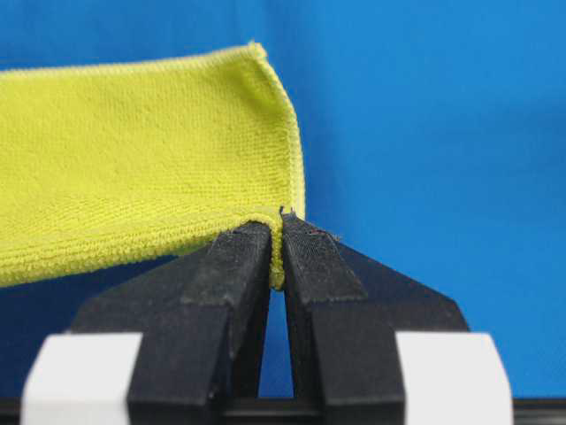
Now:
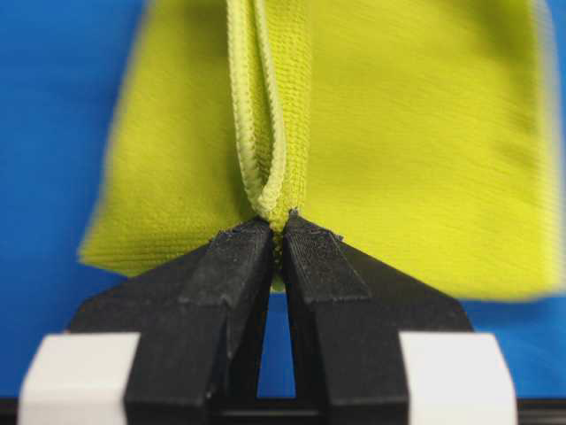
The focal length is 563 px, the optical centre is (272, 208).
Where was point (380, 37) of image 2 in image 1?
[57, 165]
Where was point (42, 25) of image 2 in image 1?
out of view
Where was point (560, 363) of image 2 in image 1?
out of view
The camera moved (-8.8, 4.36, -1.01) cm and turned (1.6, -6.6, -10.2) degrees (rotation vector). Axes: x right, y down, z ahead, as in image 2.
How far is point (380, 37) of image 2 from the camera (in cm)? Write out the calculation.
Match in image 1: (57, 165)
Lens distortion: small
Without the rotation = (57, 165) rotated by (-1.6, 6.6, 10.2) degrees = (138, 152)
Parallax in x = 138 - 380 = -242 px
Pixels from centre = 138 - 272 = -134 px
Depth = (focal length · move right - pixels from centre · move ahead) / parallax = (563 · (-8.8) - (-134) · (-1.01)) / (-242) = (-4954.4 - 135.34) / (-242) = -5089.74 / (-242) = 21.0 cm
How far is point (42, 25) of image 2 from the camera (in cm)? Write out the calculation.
Match in image 1: out of view, so can't triangulate
Estimated depth ≈ 24.4 cm
